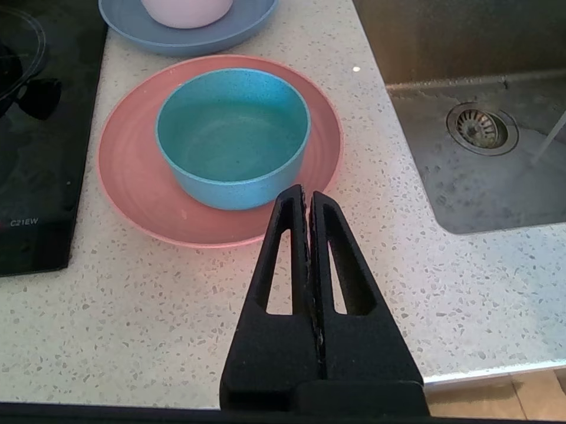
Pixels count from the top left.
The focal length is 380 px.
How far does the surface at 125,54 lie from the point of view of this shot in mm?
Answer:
391
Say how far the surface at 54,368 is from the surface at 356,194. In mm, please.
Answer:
252
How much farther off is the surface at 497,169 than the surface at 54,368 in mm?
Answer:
341
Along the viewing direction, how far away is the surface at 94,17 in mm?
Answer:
425
